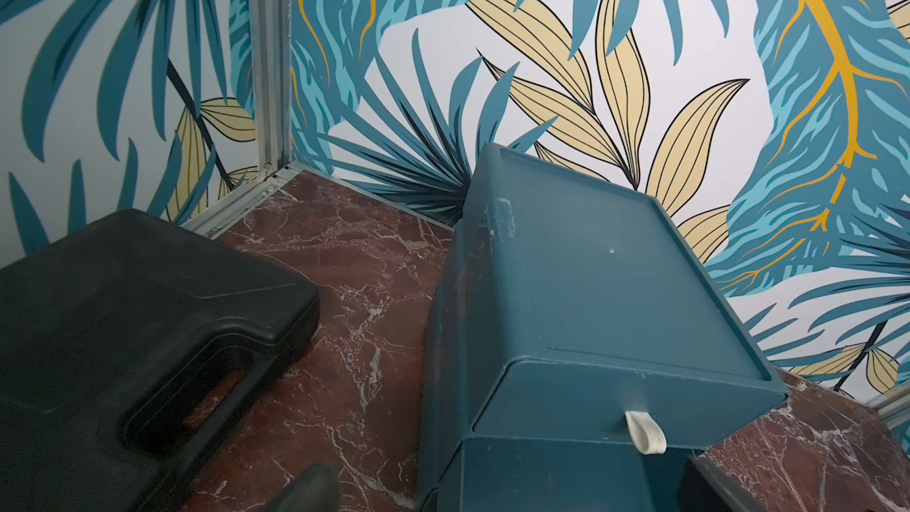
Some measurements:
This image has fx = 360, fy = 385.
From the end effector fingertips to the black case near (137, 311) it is 32.6 cm.
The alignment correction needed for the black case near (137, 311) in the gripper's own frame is 27.6 cm left and 5.8 cm down.
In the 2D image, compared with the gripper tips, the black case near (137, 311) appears higher.
